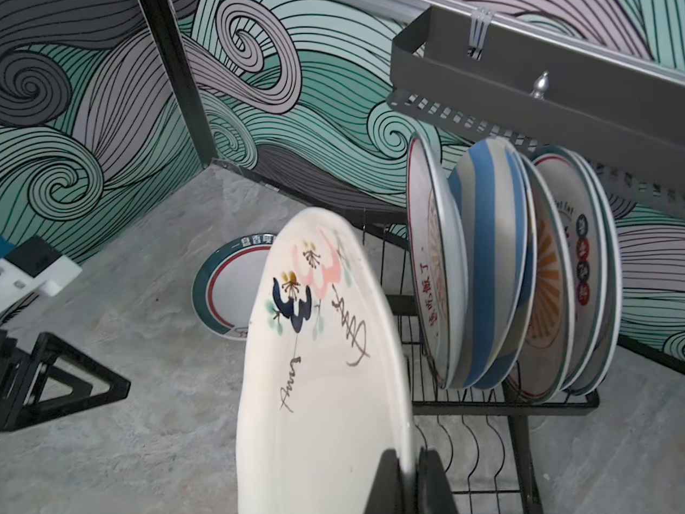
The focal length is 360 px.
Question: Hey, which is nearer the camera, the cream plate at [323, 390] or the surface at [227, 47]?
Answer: The cream plate at [323, 390].

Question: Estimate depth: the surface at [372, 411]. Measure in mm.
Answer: 142 mm.

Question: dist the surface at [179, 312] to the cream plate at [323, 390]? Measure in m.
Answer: 0.507 m.

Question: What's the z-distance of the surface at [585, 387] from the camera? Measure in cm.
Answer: 24.8 cm.

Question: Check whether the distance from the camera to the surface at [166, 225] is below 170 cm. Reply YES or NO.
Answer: YES.

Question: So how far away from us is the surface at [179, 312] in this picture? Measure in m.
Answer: 0.626 m.

